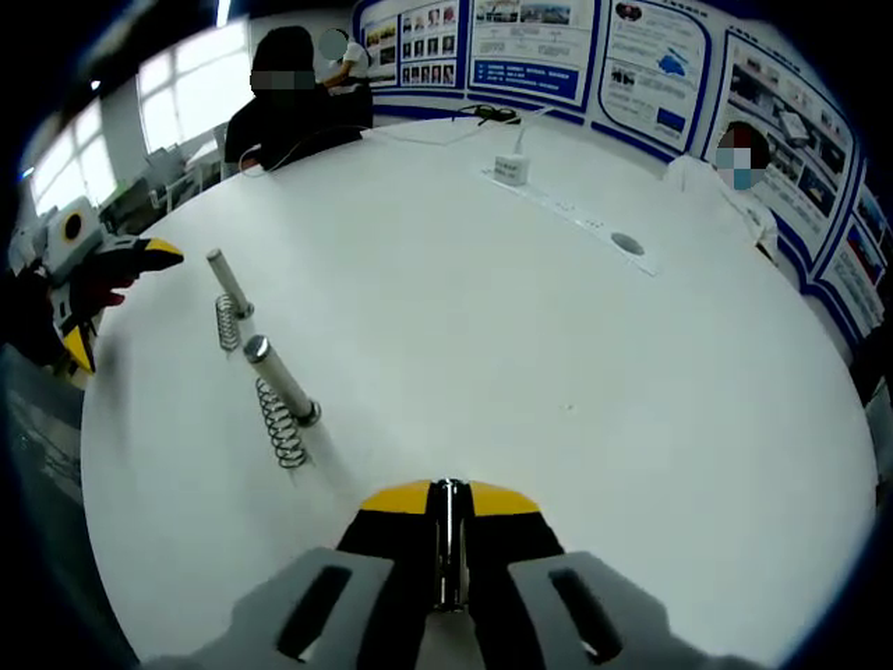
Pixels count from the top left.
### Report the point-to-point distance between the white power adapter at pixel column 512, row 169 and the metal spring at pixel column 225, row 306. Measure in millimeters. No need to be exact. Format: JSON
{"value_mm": 334}

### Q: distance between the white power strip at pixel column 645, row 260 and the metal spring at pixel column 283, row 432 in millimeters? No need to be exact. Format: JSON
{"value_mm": 338}

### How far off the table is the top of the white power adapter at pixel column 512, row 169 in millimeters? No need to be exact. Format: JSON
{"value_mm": 40}

